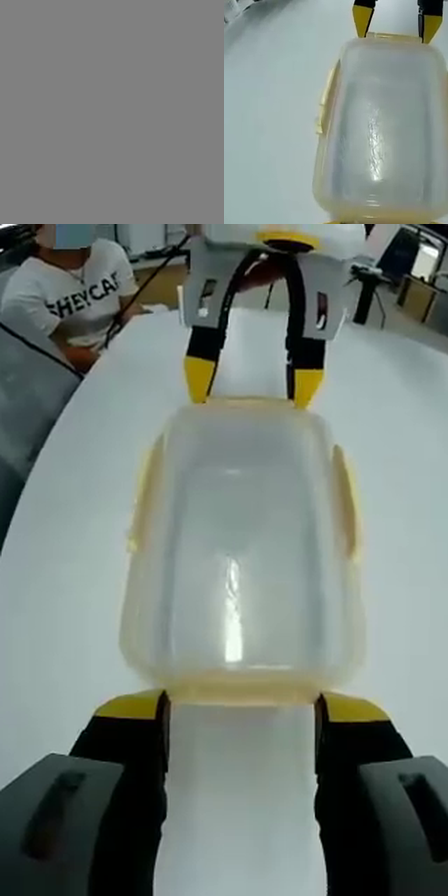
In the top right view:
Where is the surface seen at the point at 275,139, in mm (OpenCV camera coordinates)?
(-86, 33, 219)

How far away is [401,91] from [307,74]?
145mm

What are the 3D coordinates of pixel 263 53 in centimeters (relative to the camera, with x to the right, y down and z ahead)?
(-16.6, -13.2, 32.7)

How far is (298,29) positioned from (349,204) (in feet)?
1.15

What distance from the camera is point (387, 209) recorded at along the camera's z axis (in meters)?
0.14

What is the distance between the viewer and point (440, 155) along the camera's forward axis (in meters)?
0.16

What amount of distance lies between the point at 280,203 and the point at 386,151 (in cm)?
14.4

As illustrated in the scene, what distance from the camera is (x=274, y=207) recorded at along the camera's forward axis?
178 mm

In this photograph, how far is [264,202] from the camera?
18.3cm

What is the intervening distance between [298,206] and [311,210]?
1.8 cm

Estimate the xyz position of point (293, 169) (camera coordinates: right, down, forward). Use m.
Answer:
(-0.055, 0.067, 0.193)

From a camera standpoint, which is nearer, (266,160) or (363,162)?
(363,162)

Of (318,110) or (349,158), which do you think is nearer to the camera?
(349,158)

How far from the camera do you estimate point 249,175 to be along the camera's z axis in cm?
20.5

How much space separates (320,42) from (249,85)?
0.15 meters

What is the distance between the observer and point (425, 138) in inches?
6.68

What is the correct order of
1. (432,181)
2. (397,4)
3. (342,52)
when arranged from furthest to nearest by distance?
(397,4) > (342,52) > (432,181)

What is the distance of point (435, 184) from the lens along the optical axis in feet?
0.47

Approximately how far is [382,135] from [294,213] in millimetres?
139

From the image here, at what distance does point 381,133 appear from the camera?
175 mm

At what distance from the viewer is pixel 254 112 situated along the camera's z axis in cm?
25.2

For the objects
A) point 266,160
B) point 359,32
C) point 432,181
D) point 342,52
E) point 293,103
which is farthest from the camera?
point 342,52

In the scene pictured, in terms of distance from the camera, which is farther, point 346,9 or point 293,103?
point 346,9
